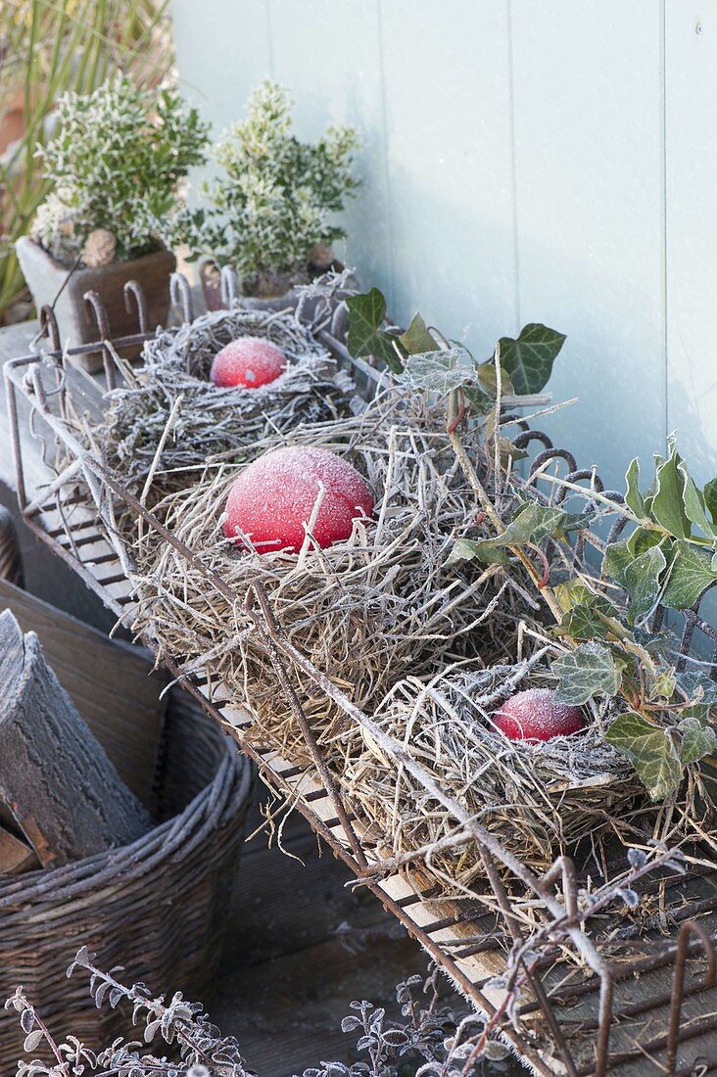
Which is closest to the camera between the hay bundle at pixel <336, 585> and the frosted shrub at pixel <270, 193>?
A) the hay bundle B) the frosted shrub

A

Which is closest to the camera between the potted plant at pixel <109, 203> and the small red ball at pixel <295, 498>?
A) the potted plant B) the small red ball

B

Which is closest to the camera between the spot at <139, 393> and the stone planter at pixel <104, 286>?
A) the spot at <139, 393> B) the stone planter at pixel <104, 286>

A

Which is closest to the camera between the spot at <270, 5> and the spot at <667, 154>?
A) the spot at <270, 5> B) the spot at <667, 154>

B

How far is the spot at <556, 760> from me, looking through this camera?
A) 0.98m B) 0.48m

A

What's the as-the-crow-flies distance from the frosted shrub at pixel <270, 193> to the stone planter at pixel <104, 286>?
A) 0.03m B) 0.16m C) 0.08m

B

